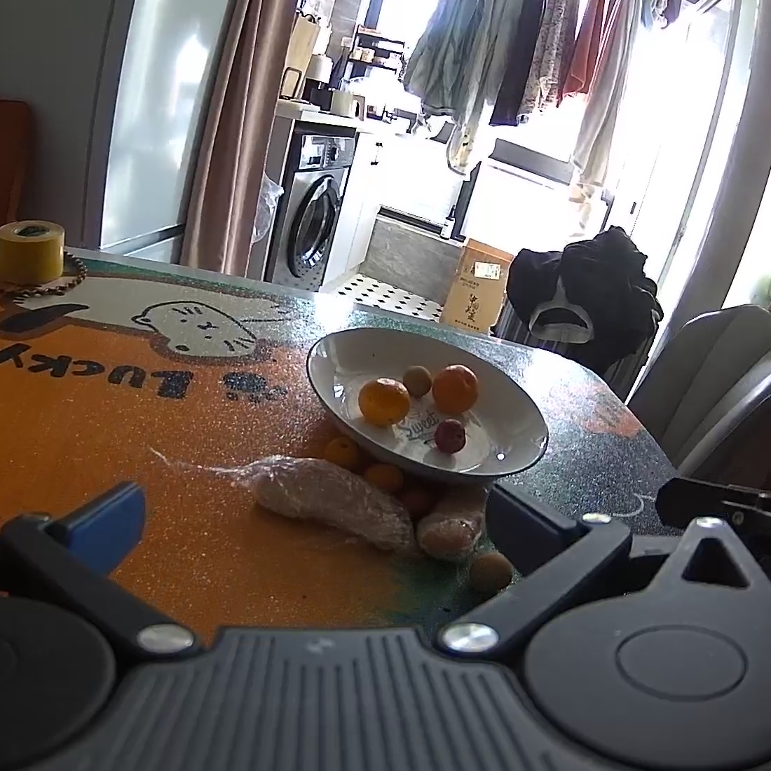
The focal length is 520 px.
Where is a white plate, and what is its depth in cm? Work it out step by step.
Location: (507, 418)
Edge pixels: (309, 352), (538, 458)
Span in the image = √((538 − 309)² + (458 − 352)²) = 252 px
Actual span ≈ 19.8 cm
Distance from the camera = focal length × actual span / span in the image = 520 × 19.8 / 252 = 40.9 cm
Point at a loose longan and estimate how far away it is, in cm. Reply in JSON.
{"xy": [490, 571], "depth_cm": 27.8}
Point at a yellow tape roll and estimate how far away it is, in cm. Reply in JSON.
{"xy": [31, 251], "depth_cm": 48.1}
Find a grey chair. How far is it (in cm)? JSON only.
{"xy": [725, 378], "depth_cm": 88.1}
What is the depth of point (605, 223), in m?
2.47
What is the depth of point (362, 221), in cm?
268.0
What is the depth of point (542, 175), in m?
2.45
